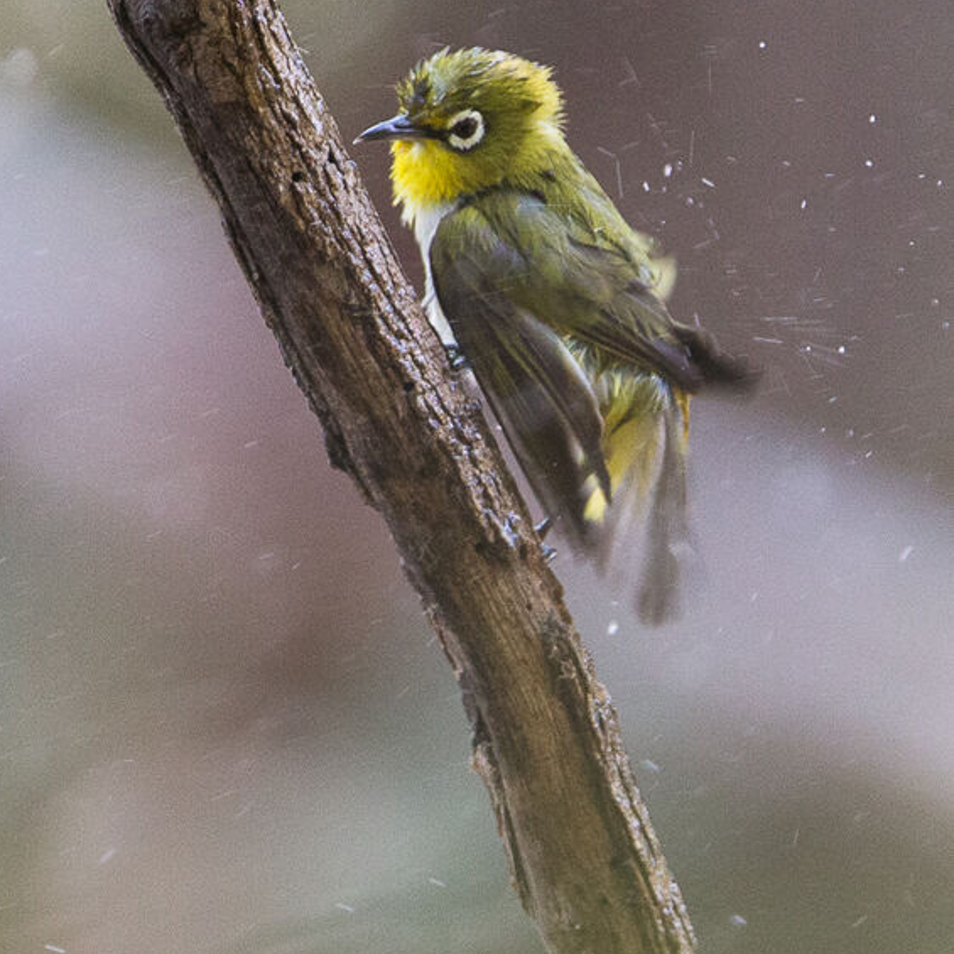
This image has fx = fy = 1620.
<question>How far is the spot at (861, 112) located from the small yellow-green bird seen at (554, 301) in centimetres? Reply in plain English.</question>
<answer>9.1 cm</answer>
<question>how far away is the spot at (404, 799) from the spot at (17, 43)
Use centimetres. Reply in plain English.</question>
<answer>They're about 15.0 cm apart.</answer>
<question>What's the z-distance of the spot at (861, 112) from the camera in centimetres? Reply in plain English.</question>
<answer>29.9 cm from the camera.</answer>
